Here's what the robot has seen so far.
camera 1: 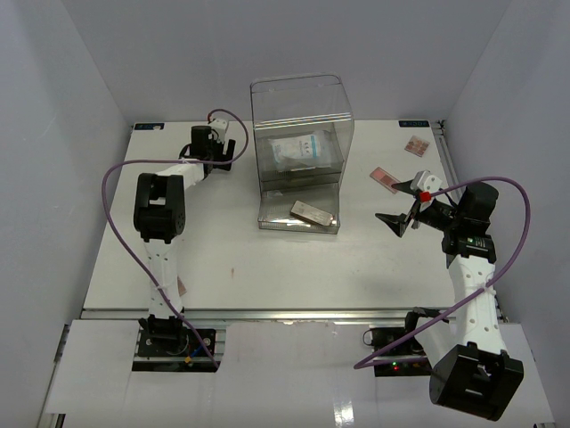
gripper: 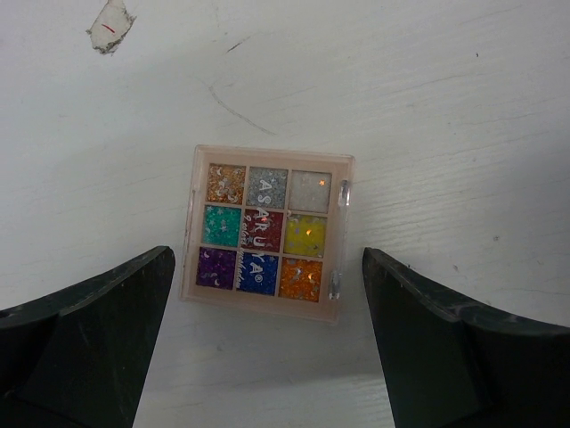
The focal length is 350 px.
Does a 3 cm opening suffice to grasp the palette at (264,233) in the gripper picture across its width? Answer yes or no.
no

